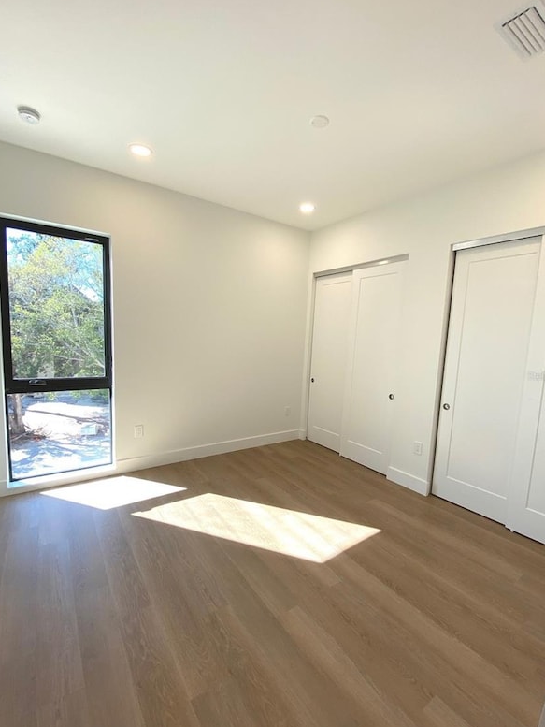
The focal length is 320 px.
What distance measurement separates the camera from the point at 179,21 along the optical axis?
1516 millimetres

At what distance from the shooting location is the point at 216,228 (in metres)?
3.58

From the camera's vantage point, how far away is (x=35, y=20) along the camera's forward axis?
155 centimetres

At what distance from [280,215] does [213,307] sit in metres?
1.33

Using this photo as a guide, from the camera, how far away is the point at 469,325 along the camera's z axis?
2.75 metres

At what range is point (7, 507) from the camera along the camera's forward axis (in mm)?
2509

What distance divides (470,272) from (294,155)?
1.73 metres

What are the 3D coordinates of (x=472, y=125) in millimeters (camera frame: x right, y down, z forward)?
(1265, -1492, 2091)

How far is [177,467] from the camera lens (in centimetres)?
337

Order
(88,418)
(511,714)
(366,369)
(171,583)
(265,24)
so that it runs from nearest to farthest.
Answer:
1. (511,714)
2. (265,24)
3. (171,583)
4. (88,418)
5. (366,369)

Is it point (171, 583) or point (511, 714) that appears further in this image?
point (171, 583)

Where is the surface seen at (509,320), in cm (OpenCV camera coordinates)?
(185, -33, 253)

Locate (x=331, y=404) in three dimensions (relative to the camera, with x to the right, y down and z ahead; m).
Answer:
(0.75, 0.54, 4.10)

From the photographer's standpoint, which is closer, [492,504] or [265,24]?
[265,24]

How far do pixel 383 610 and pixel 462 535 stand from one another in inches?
42.7

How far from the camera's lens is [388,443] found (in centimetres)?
337

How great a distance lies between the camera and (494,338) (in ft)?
8.54

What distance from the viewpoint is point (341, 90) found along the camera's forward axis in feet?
6.10

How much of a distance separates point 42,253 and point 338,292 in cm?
302

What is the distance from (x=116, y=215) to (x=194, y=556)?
114 inches

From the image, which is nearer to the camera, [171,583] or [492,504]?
[171,583]

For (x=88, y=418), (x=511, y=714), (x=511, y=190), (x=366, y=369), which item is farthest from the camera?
(x=366, y=369)

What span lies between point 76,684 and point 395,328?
3354 mm
